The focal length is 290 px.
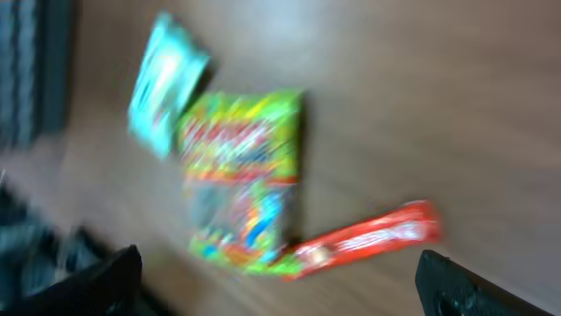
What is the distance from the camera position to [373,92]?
0.727 ft

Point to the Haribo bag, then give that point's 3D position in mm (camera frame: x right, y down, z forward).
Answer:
(242,177), at (-35, 18, 264)

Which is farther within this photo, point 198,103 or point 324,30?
point 198,103

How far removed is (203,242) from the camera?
30.7 cm

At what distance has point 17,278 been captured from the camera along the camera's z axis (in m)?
1.791

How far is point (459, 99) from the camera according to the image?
19.5 cm

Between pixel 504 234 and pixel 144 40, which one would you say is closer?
pixel 504 234

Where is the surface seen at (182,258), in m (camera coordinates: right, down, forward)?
(-0.126, 0.129, 0.369)

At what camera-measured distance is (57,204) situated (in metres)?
0.519

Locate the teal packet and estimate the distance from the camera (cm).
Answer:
(167, 83), 29.5 cm

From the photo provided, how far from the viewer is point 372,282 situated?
0.816 ft

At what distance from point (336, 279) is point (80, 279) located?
0.235 meters

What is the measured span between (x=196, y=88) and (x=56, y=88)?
272mm

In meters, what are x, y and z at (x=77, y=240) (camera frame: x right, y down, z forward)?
(-0.329, 0.133, 0.458)

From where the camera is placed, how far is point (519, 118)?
0.181m

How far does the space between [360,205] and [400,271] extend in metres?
0.062

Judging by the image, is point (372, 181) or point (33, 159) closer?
point (372, 181)

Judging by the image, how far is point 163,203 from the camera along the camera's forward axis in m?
0.368

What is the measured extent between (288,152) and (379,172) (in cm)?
7.5

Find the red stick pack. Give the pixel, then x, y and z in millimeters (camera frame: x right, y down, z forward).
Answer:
[370, 238], at (72, 65, 232)
